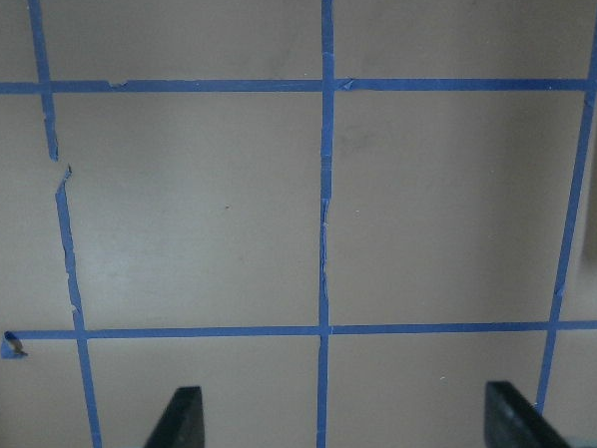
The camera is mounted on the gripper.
estimated 3D distance, the point at 305,225 to the point at 531,365 (mm) = 288
depth of the point at 82,407 (mm) = 494
camera depth of the point at 305,342 (mm) = 477
measured depth of the point at 531,365 (mm) = 489
measured distance the point at 298,197 to the point at 527,139 (mm) = 218
the point at 298,197 distance from lens (mm) = 434
sensor-to-point at 305,225 distance (mm) = 442
